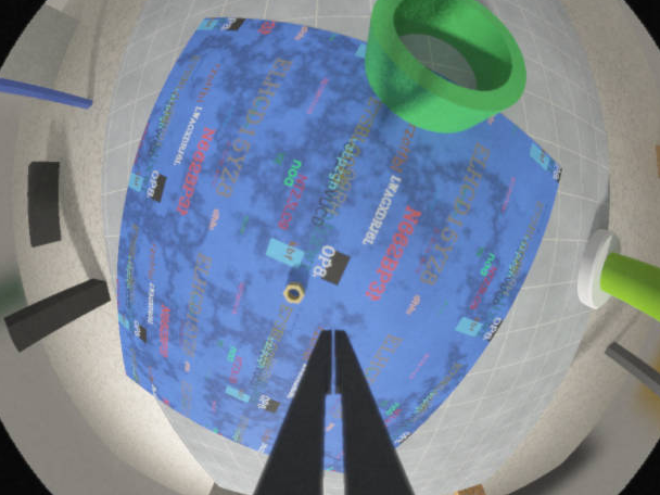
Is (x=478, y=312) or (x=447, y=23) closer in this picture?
(x=447, y=23)

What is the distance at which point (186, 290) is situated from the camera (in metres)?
0.169

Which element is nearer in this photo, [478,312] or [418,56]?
[418,56]

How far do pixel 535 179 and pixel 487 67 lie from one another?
0.317 ft

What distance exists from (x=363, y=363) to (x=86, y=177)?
169.5cm

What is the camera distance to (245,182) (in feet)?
0.489

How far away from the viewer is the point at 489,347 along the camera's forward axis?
166 mm

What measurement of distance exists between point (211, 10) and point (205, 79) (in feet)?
0.300

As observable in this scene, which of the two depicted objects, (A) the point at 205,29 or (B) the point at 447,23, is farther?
(A) the point at 205,29

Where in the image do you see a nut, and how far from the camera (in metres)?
(291,296), 0.160 metres

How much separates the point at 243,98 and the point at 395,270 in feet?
0.537

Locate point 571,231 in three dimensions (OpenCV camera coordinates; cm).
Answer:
(23.2, -1.4, 14.0)

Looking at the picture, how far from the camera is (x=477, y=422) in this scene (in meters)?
0.188

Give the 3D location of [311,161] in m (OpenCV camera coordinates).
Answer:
(-0.012, -0.056, 0.144)

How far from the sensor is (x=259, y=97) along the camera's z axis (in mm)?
136

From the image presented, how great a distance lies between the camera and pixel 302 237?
154mm

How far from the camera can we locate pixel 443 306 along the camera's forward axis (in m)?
0.159

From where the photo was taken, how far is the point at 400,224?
149 mm
